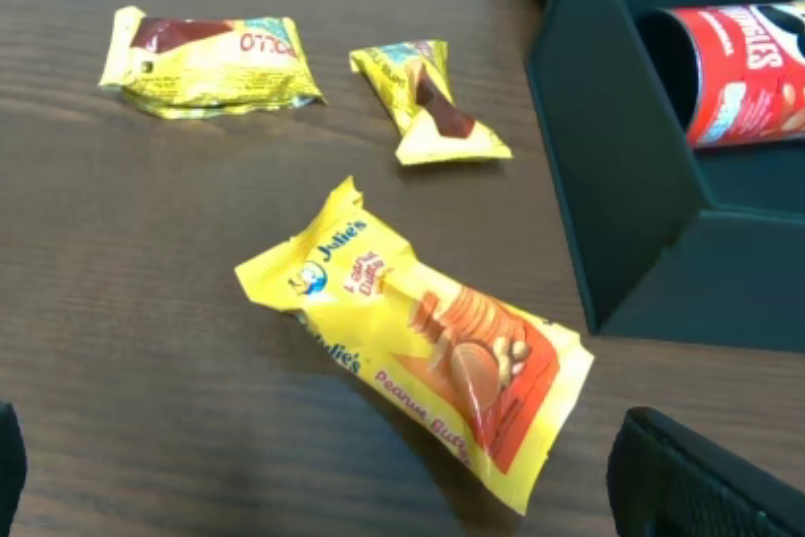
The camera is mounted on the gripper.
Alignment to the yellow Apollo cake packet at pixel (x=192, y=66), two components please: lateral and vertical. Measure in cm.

left 5.6, then up 0.2

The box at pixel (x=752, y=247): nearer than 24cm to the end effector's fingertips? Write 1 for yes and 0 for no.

1

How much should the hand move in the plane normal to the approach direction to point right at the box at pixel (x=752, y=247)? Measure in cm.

right 14.1, then down 2.7

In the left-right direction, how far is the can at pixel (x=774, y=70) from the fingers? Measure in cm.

right 19.8

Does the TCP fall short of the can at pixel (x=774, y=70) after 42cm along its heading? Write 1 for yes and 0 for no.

0

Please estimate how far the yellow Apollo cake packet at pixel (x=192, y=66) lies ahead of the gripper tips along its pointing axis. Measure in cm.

22.7

